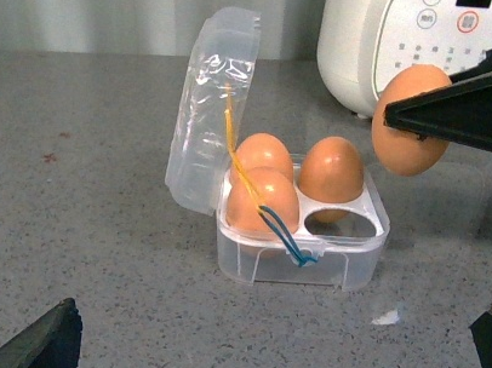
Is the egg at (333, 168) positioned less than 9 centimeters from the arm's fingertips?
No

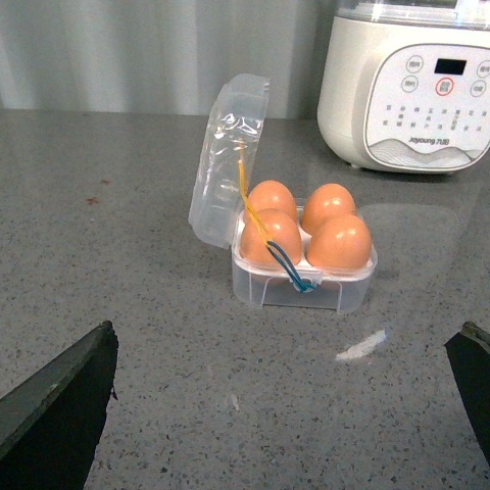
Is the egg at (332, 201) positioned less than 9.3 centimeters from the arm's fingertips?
No

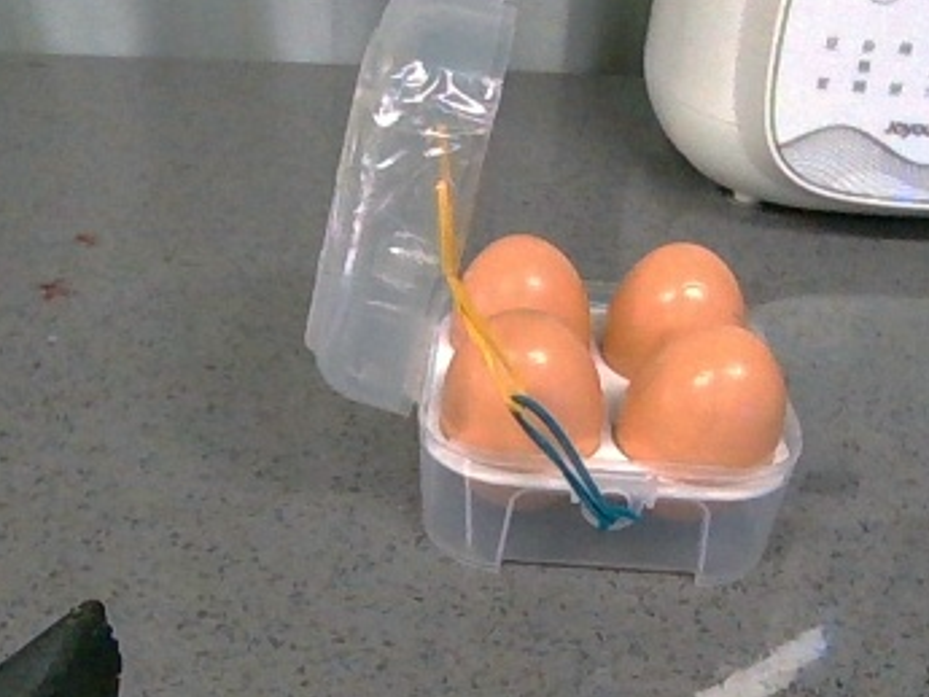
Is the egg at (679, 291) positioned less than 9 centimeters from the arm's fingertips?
No

